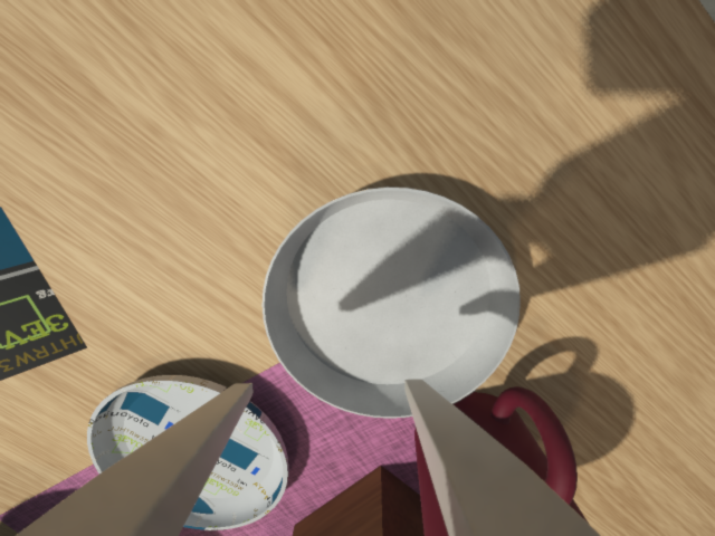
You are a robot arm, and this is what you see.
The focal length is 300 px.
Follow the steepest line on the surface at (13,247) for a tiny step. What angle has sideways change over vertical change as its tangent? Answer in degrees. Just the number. 59
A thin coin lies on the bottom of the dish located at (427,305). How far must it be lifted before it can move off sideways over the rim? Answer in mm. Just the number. 19
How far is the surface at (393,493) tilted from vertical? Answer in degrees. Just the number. 0
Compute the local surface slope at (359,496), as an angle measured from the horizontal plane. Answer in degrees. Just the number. 90
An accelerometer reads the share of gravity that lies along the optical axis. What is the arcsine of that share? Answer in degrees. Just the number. 71
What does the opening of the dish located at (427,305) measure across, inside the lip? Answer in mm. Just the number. 125
